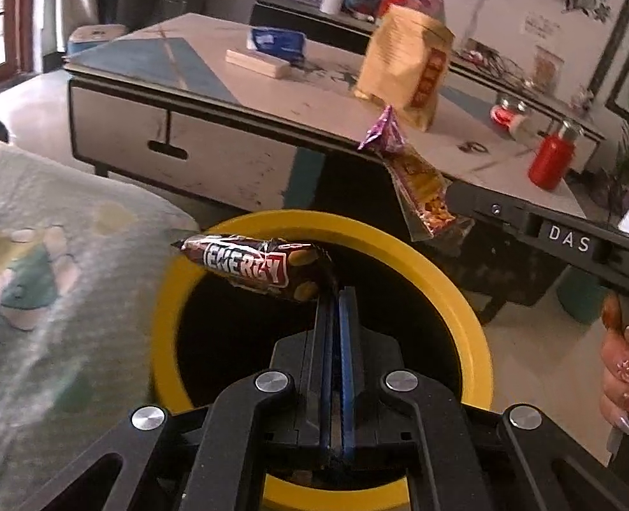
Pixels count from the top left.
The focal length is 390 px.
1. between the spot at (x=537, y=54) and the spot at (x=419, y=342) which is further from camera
the spot at (x=537, y=54)
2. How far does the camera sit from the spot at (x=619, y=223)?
191.9 cm
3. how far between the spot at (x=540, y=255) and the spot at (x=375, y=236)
64.0 cm
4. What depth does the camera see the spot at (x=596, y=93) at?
174.9 cm
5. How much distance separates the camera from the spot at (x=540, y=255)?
80.9 cm
